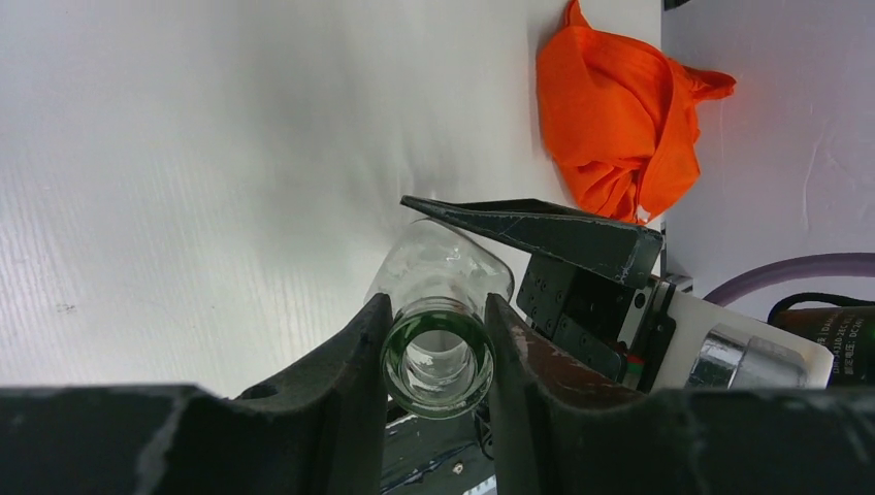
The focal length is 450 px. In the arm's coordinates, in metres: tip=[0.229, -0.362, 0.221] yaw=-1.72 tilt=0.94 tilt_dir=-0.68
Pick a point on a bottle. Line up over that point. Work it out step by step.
Bottle: at (451, 351)
Going straight down, the gripper lands at: (277, 249)
Gap right in the image ≈ -0.010 m, ignoring height (the point only appears right of the landing spot because of the viewpoint)
Gap up in the image ≈ -0.009 m
Image right, in the arm's axes = (cos(yaw), sin(yaw)) = (cos(-1.72), sin(-1.72)) = (-0.149, -0.989)
Image up, in the arm's axes = (-sin(yaw), cos(yaw)) = (0.989, -0.149)
Move = gap right × image right + gap up × image up = -0.010 × (-0.149, -0.989) + (-0.009) × (0.989, -0.149) = (-0.007, 0.011) m
New position = tip + move = (0.229, -0.362) + (-0.007, 0.011) = (0.222, -0.351) m
Distance to move = √((-0.007)² + 0.011²) = 0.013 m
Lined up already (within 0.02 m)? 0.013 < 0.02, so yes
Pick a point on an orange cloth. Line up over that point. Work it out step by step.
Orange cloth: at (621, 95)
Going straight down, the gripper lands at: (277, 249)
Gap right in the image ≈ 0.291 m
Gap up in the image ≈ 0.127 m
Image right, in the arm's axes = (cos(yaw), sin(yaw)) = (cos(-1.72), sin(-1.72)) = (-0.149, -0.989)
Image up, in the arm's axes = (-sin(yaw), cos(yaw)) = (0.989, -0.149)
Move = gap right × image right + gap up × image up = 0.291 × (-0.149, -0.989) + 0.127 × (0.989, -0.149) = (0.082, -0.307) m
New position = tip + move = (0.229, -0.362) + (0.082, -0.307) = (0.311, -0.669) m
Distance to move = √(0.082² + (-0.307)²) = 0.318 m
Lined up already (within 0.02 m)? 0.318 ≥ 0.02, so no
